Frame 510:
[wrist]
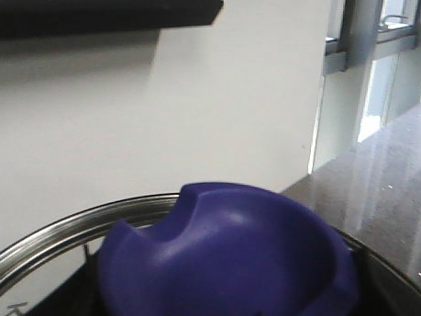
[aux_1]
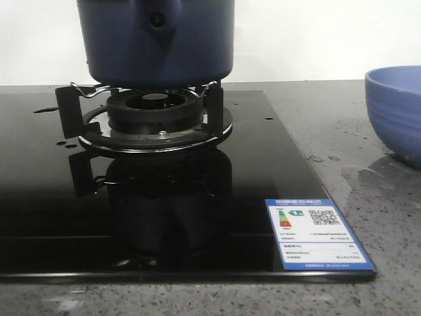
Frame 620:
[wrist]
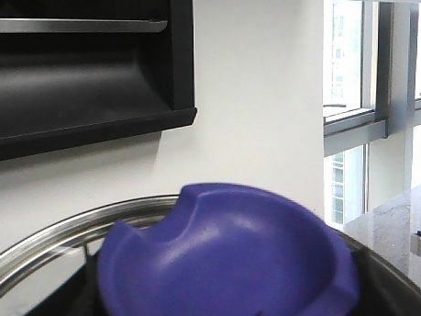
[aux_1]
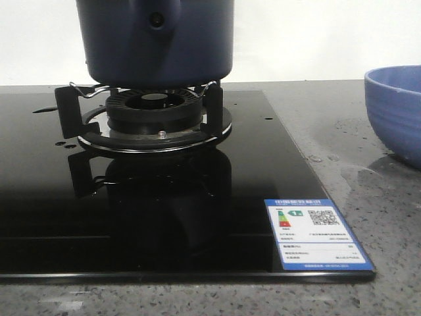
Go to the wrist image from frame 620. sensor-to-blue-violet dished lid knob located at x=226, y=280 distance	11.8 centimeters.
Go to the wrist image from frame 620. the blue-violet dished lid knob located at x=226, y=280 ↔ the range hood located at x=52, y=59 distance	43.5 centimeters.
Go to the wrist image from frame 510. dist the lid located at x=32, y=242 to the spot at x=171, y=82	32.6 centimeters.
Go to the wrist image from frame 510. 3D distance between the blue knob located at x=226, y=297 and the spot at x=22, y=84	30.5 centimeters.
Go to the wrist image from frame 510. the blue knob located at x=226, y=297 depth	11.4 centimeters.
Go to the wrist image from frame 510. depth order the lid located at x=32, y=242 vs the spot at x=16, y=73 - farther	The spot at x=16, y=73.
